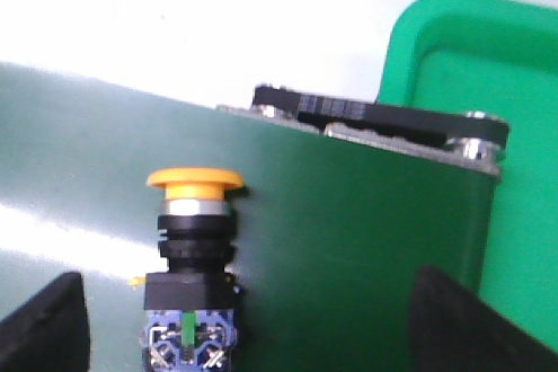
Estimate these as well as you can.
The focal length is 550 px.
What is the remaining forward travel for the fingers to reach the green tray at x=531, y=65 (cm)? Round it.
Approximately 23 cm.
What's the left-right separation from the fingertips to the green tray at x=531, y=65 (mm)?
Looks like 160 mm to the right.
